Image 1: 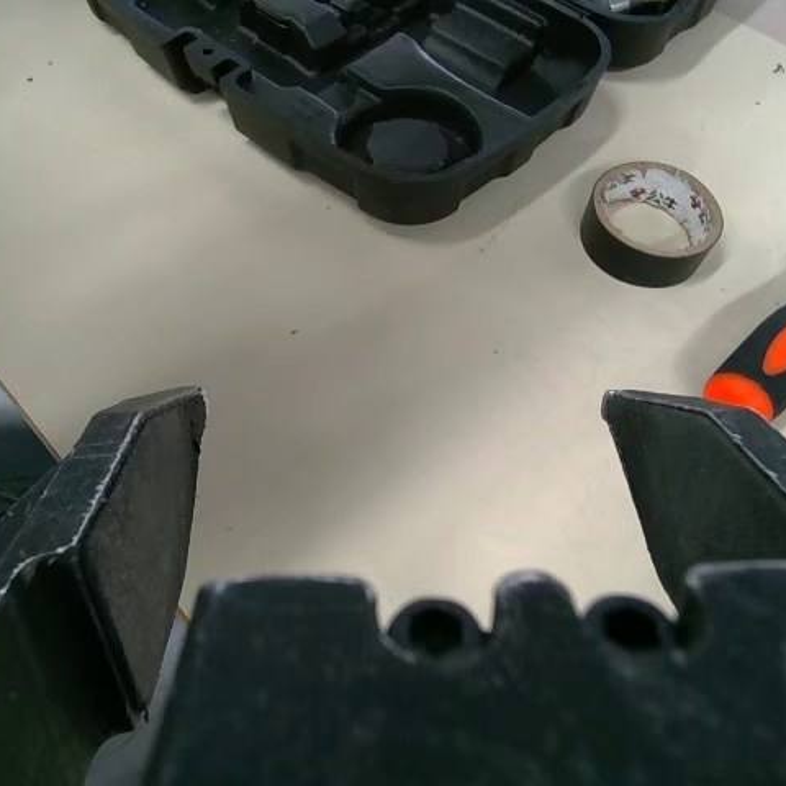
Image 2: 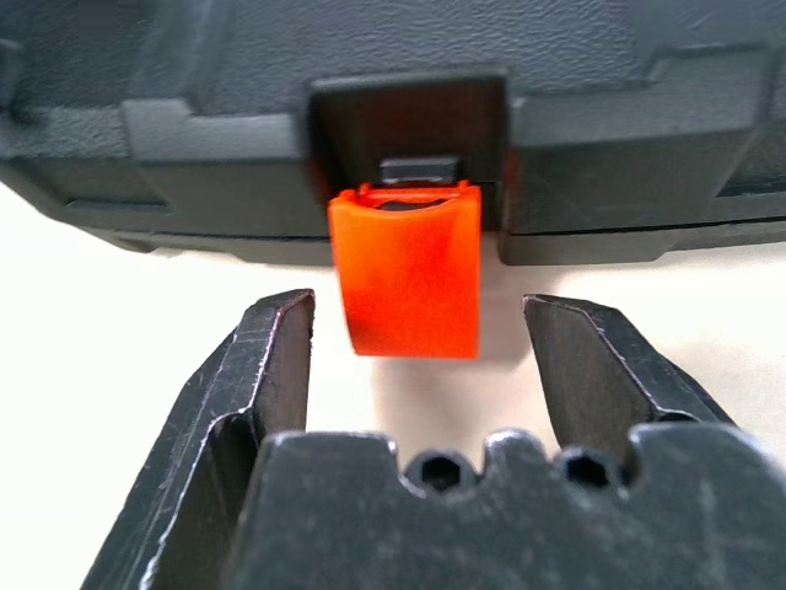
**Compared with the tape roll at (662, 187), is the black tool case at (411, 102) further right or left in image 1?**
left

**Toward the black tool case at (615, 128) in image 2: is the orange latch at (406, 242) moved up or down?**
up

